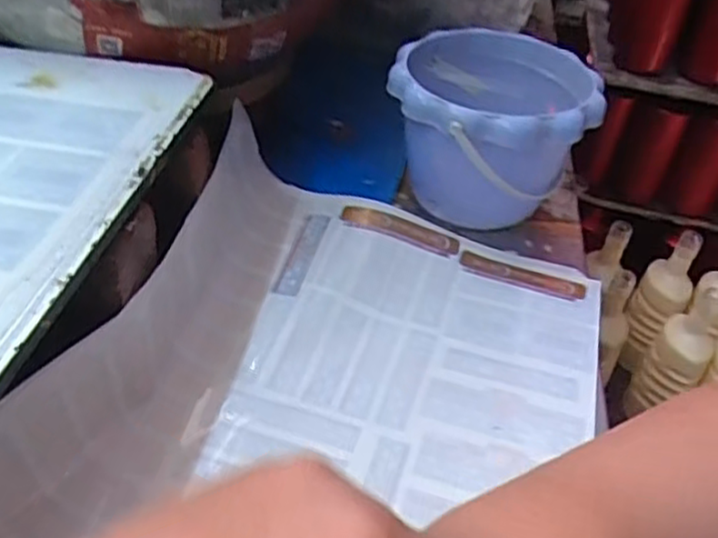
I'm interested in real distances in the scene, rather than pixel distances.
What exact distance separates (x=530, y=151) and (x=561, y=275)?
0.102m

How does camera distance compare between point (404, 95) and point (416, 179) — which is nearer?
point (404, 95)

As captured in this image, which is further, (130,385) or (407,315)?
(407,315)

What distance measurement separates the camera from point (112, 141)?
0.386m

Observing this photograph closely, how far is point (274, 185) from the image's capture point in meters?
0.552

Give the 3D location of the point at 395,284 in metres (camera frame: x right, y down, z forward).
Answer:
(0.026, 0.011, 0.507)

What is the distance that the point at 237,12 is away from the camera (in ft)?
1.522

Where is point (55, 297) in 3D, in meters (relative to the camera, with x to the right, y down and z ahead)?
(-0.127, 0.012, 0.303)

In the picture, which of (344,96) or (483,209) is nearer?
(483,209)

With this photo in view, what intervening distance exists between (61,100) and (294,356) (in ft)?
0.664

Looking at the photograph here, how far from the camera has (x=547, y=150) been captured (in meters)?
0.500

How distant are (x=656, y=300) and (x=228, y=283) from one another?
34.42 inches

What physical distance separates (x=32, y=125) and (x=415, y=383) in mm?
264

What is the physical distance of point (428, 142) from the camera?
531 millimetres

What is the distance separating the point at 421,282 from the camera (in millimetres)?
513

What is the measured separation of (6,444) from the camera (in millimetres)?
330

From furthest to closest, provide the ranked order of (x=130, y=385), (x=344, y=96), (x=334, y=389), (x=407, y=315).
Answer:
(x=344, y=96)
(x=407, y=315)
(x=334, y=389)
(x=130, y=385)

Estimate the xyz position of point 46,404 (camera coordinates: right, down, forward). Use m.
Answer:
(-0.149, 0.065, 0.345)

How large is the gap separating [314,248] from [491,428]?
0.596 ft

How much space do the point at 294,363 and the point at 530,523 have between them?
9.96 inches

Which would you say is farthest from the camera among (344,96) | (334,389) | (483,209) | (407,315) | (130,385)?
(344,96)

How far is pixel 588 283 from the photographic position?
1.741 feet

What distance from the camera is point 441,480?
0.393 meters
